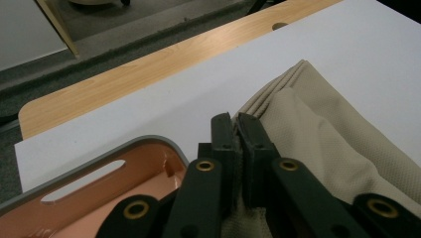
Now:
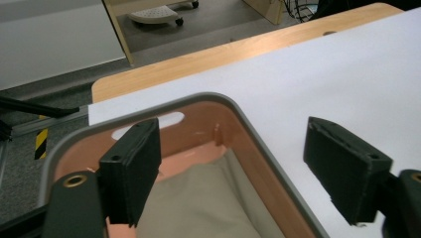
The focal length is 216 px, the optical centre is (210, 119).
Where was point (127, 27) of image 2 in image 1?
[64, 10]
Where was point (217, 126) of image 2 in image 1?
[165, 162]
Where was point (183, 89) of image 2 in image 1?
[127, 111]
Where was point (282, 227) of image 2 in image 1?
out of view
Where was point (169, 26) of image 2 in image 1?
[114, 6]
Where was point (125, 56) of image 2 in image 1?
[67, 46]
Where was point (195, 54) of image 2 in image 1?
[138, 60]
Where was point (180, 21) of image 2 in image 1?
[126, 0]
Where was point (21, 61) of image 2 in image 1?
out of view
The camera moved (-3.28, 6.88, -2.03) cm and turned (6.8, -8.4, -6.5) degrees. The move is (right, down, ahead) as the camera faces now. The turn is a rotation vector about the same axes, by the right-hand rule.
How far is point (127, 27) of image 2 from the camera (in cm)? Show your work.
Same point in image 1: (64, 10)
Lens distortion: small
Without the rotation = (64, 10) rotated by (-6.8, 8.4, 6.5) degrees = (122, 35)
Shift in y = 35 - 27 = 8 px, too small to triangulate
Estimated depth ~ 173.5 cm
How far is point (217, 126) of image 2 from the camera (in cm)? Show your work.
Same point in image 1: (165, 162)
Lens distortion: small
Without the rotation = (165, 162) rotated by (-6.8, 8.4, 6.5) degrees = (190, 184)
Shift in y = 184 - 126 = 58 px
Pixels from centre = 184 - 119 = 65 px
Depth = (focal length * move down - pixels from centre * move ahead) / shift = (216 * 6.88 - 65 * (-2.03)) / 58 = (1486.08 - (-131.95)) / 58 = 1618.03 / 58 = 27.9 cm
